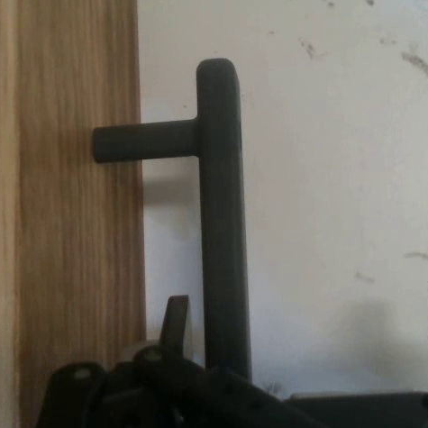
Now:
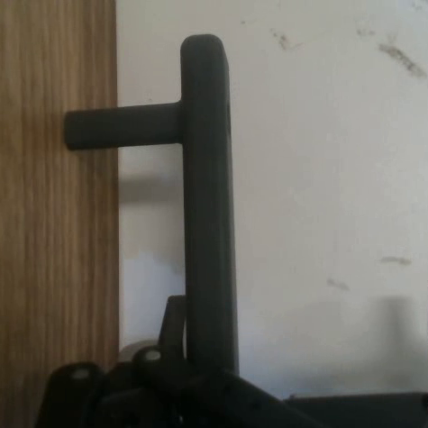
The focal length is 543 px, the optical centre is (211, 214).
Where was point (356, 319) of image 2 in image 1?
[380, 310]
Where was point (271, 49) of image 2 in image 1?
[299, 57]
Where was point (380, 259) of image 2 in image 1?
[403, 255]
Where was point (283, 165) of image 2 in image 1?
[311, 167]
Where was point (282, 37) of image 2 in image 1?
[309, 46]
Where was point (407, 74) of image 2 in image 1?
out of view
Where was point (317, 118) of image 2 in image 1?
[343, 123]
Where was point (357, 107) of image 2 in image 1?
[380, 113]
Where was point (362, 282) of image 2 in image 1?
[386, 276]
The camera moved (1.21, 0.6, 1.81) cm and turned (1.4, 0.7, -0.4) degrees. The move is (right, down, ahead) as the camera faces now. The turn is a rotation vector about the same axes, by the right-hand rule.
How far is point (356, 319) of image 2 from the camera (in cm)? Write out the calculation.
Match in image 1: (380, 310)
Lens distortion: small
With the camera's turn undone = (380, 310) rotated by (-1.4, -0.7, 0.4) degrees = (373, 325)
Parallax in x = 373 - 356 = 17 px
Pixels from centre = 373 - 211 = 162 px
Depth = (focal length × move right - pixels from centre × move ahead) / parallax = (543 × 1.21 - 162 × 1.81) / 17 = (657.03 - 293.22) / 17 = 363.81 / 17 = 21.4 cm
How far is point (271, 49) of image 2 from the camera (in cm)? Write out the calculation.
Match in image 1: (299, 57)
Lens distortion: small
With the camera's turn undone = (299, 57) rotated by (-1.4, -0.7, 0.4) degrees = (293, 72)
Parallax in y = 72 - 49 = 23 px
Pixels from centre = 72 - 214 = -142 px
Depth = (focal length × move down - pixels from centre × move ahead) / parallax = (543 × 0.6 - (-142) × 1.81) / 23 = (325.8 - (-257.02)) / 23 = 582.82 / 23 = 25.3 cm
